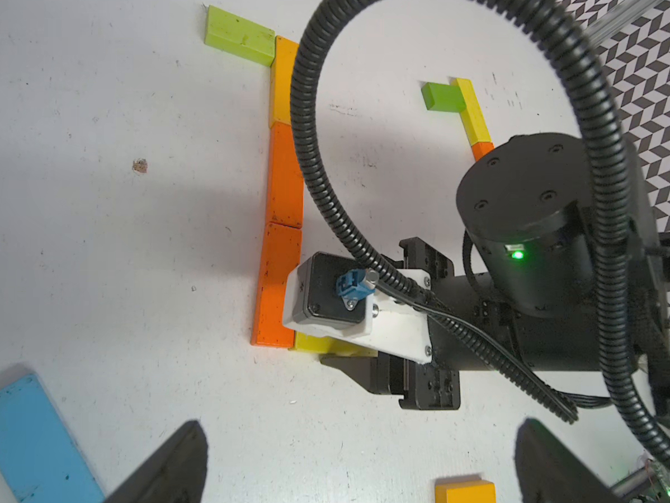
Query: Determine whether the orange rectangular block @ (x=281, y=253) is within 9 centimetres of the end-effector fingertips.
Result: no
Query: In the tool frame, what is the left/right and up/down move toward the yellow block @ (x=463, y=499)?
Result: 10.3 centimetres right, 25.9 centimetres down
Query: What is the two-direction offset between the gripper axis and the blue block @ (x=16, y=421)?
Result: 17.7 centimetres left, 9.6 centimetres down
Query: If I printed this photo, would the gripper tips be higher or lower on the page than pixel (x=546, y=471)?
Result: higher
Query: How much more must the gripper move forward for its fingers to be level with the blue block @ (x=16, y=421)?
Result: 7.1 centimetres
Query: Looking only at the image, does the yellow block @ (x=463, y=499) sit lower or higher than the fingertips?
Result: lower
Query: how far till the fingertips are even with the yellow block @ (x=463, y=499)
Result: 12.0 centimetres
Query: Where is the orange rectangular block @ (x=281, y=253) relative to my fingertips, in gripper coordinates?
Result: 4.8 centimetres left, 7.3 centimetres down, 19.2 centimetres forward
